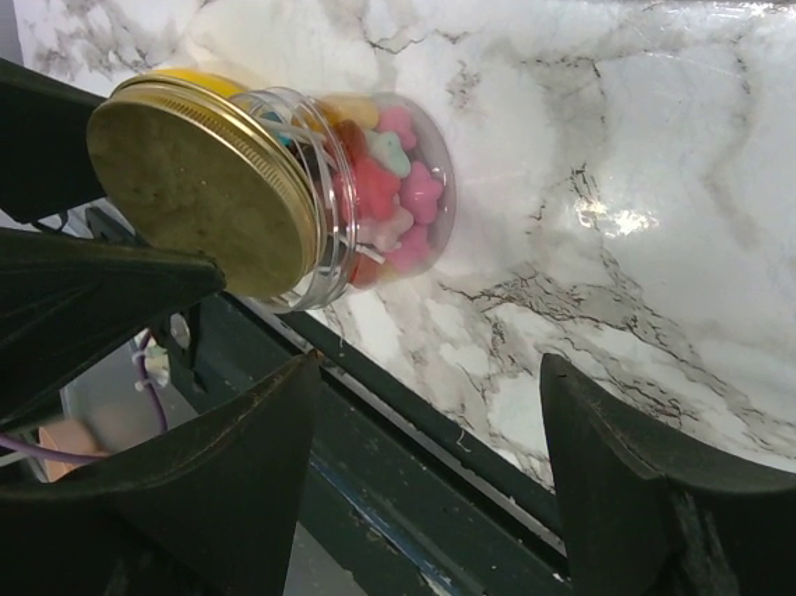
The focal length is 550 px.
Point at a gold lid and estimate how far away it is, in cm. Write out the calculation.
Position in the image: (203, 182)
Edges: (106, 102), (309, 271)
Apparent span = sqrt((309 - 106)**2 + (271 - 102)**2) = 264 px
Actual span ~ 8.1 cm
Depth = focal length * actual span / apparent span = 550 * 8.1 / 264 = 16.9 cm
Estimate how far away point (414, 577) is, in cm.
30.0
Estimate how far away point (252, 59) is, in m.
0.29
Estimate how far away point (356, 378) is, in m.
0.30
